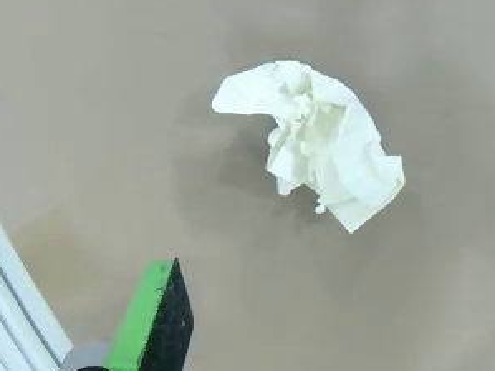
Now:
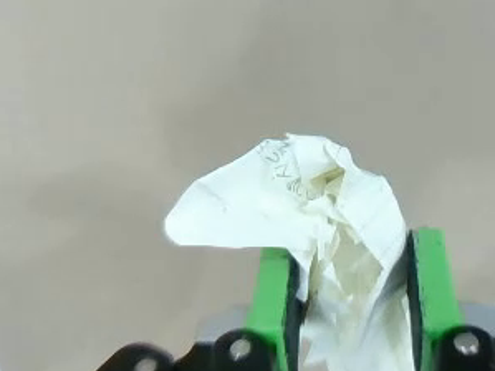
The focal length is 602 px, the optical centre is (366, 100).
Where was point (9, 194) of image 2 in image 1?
[166, 190]
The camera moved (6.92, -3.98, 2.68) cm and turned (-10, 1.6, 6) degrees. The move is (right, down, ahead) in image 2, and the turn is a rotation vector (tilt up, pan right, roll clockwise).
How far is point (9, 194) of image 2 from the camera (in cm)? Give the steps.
Same point in image 1: (166, 190)
Lens distortion: too large to triangulate
Estimated depth ≈ 24.8 cm
